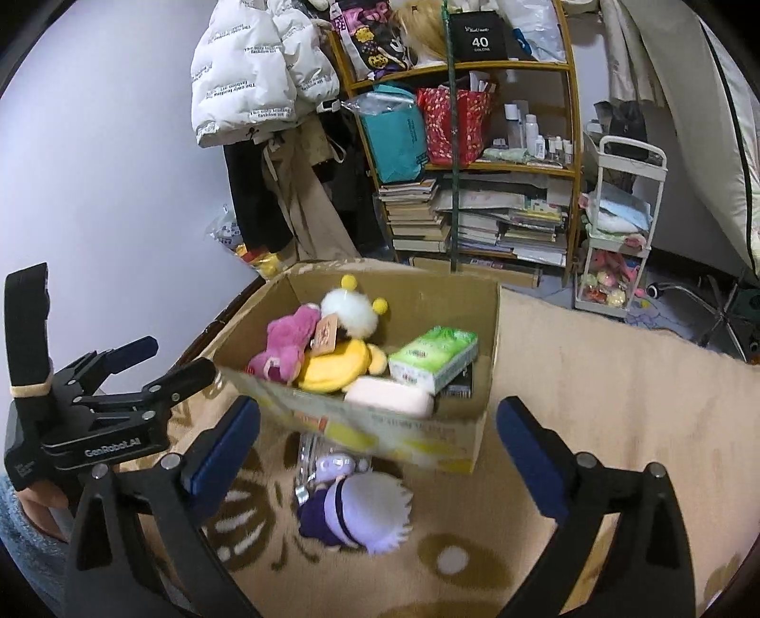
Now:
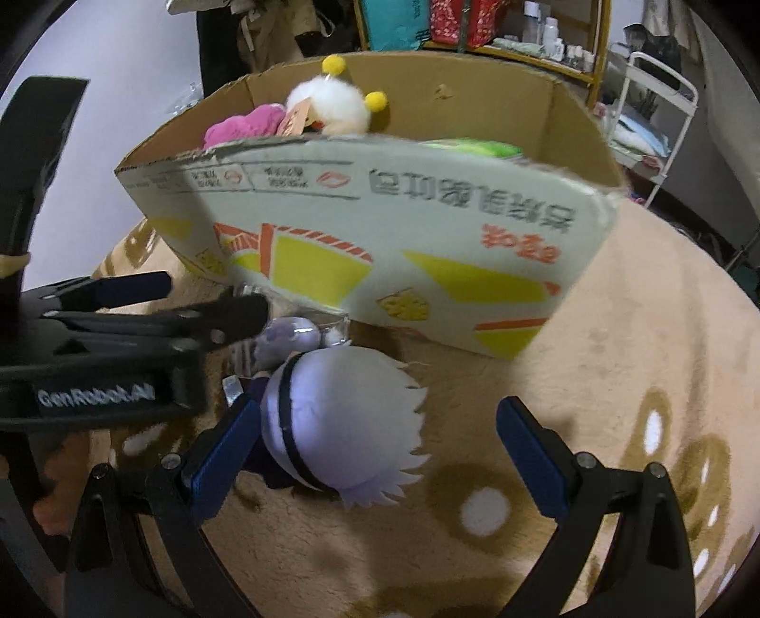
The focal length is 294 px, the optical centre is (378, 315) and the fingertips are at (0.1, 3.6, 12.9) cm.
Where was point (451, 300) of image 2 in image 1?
[419, 452]
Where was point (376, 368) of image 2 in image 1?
[385, 485]
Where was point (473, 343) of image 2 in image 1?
[440, 468]
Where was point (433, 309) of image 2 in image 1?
[413, 455]
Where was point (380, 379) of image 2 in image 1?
[386, 490]
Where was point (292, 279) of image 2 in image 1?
[338, 437]
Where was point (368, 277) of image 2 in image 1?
[378, 442]
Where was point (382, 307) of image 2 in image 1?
[387, 453]
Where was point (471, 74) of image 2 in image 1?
[441, 284]
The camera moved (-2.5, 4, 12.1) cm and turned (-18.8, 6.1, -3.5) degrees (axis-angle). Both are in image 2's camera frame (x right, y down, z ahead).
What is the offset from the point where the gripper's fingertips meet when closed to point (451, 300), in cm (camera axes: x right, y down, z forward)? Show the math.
Match in image 1: (419, 452)
Lens distortion: small
Corrected for the turn = (419, 452) rotated by (18.8, -6.1, 3.5) degrees = (380, 347)
Parallax in x = 380 - 451 = -71 px
Pixels from centre = 380 - 378 = 2 px
Depth = (focal length * move right - pixels from centre * move ahead) / parallax = (294 * (-2.5) - 2 * 12.1) / (-71) = (-735 - 24.2) / (-71) = -759.2 / (-71) = 10.7 cm
Right of the camera = (x - centre x) * depth / focal length = (451 - 378) * 10.7 / 294 = 2.7 cm
Down from the camera = (y - centre y) * depth / focal length = (300 - 315) * 10.7 / 294 = -0.5 cm
From the fingertips = (right, down, depth) - fingertips = (2.7, -0.5, 10.7) - (0.1, 3.6, 12.9) = (2.6, -4.1, -2.2) cm
Is that point where the fingertips would close? no
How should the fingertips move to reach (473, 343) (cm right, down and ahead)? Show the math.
Match in image 1: (440, 468)
Lens distortion: too large to triangulate
Depth by eye: about 14.0 cm
Right of the camera: about 4.7 cm
Down from the camera: about 1.4 cm
From the fingertips = (right, down, depth) - fingertips = (4.7, 1.4, 14.0) - (0.1, 3.6, 12.9) = (4.6, -2.2, 1.1) cm
Is that point where the fingertips would close? no
